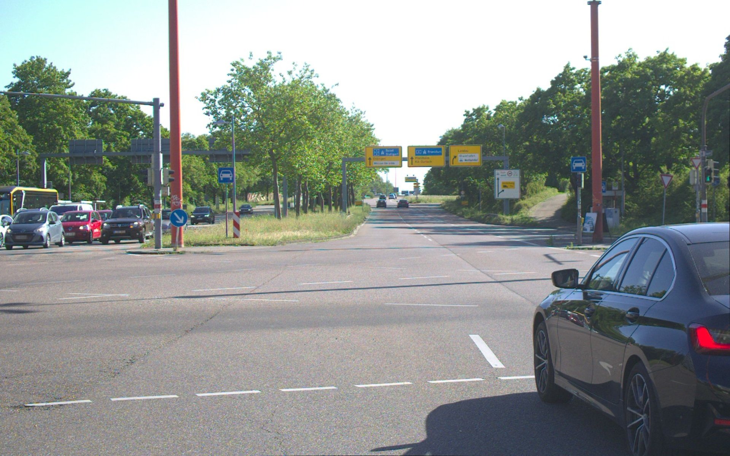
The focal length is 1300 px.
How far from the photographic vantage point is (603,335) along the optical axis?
8.43 metres

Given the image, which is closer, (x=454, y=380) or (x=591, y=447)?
(x=591, y=447)

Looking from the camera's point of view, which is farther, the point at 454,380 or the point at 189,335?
the point at 189,335

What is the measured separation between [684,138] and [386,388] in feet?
213

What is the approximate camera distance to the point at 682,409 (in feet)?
22.9

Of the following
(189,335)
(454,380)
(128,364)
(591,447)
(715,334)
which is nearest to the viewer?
(715,334)

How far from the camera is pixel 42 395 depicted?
10798mm

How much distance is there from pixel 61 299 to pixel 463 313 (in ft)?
22.8

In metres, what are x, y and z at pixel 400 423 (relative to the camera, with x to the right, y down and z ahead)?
(0.28, 1.45, 9.48)

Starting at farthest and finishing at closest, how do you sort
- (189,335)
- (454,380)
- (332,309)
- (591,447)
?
(332,309), (189,335), (454,380), (591,447)

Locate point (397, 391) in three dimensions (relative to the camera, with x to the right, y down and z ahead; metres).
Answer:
(0.30, 1.42, 11.07)

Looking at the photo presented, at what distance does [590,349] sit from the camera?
355 inches

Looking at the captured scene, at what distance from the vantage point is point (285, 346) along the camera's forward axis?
562 inches

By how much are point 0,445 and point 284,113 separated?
234 ft

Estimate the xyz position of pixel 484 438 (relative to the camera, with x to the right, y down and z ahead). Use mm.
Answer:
(831, 1457, 8869)

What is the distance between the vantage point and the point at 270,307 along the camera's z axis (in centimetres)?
1953

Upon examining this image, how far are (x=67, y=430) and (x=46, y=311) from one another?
10.1 metres

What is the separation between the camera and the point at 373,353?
45.4ft

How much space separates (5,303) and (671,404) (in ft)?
49.5

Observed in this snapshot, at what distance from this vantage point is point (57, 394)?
1093 cm

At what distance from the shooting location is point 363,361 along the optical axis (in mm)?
13088

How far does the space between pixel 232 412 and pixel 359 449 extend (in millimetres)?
1807
